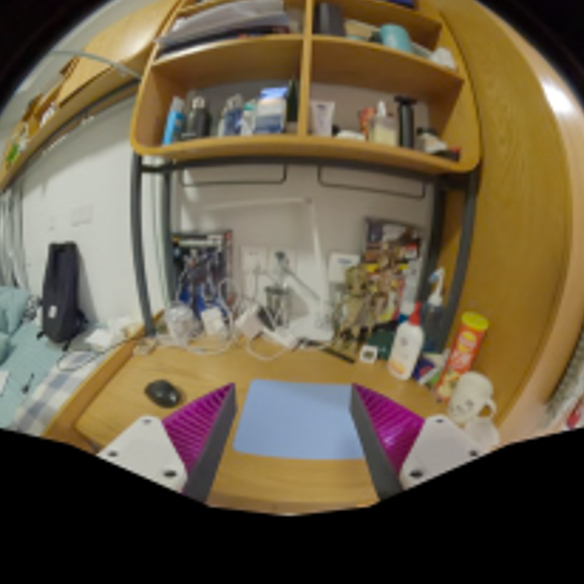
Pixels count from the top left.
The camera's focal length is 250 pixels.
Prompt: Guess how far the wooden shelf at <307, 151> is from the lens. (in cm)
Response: I'd say 51 cm.

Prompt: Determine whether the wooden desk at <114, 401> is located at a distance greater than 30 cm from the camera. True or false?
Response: True

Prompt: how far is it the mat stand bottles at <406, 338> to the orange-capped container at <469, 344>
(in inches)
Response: Estimated: 6 in.

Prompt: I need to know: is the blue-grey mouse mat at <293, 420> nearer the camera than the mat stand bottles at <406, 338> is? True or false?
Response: True

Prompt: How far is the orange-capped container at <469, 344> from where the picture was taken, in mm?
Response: Close to 425 mm.

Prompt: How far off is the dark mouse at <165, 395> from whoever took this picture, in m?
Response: Somewhere near 0.45 m.

